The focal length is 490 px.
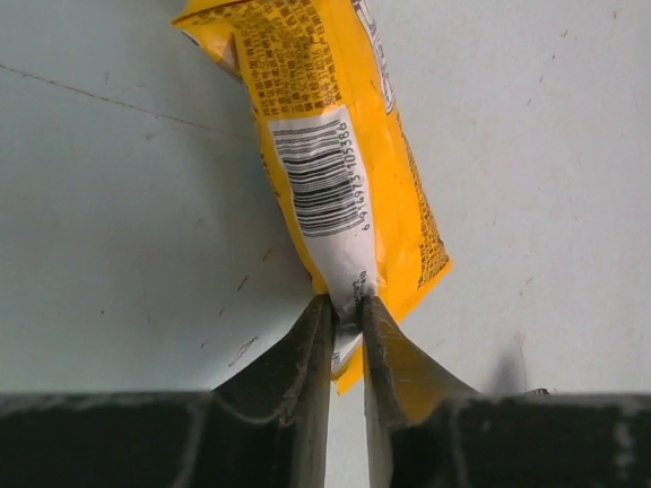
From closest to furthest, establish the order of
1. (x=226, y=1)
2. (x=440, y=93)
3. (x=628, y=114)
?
(x=226, y=1)
(x=440, y=93)
(x=628, y=114)

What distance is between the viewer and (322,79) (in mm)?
108

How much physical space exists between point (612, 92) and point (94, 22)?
270 millimetres

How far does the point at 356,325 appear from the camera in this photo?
14.0 cm

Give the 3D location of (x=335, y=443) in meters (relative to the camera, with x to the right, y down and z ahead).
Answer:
(0.004, 0.070, 0.170)

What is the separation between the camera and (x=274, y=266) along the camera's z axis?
0.148m

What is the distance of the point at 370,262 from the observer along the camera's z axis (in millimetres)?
133

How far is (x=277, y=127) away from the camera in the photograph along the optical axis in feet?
0.368

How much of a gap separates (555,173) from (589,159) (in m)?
0.036

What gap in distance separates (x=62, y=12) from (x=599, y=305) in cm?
30.3

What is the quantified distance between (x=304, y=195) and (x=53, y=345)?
6.8cm

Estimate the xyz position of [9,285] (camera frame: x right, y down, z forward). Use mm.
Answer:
(-69, 9, 109)

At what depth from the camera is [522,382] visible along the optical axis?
9.62 inches

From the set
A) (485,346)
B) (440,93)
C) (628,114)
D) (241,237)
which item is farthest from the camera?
(628,114)

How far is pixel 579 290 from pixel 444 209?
13.2 centimetres

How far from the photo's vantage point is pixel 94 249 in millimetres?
118

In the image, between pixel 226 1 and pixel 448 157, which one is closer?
pixel 226 1

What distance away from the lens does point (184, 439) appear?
0.032 meters

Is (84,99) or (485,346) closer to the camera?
(84,99)

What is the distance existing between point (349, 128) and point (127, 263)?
0.064m

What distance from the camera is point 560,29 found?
0.230 m

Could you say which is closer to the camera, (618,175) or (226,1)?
(226,1)

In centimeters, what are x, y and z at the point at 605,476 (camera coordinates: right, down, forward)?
(1.8, 1.5, 2.9)
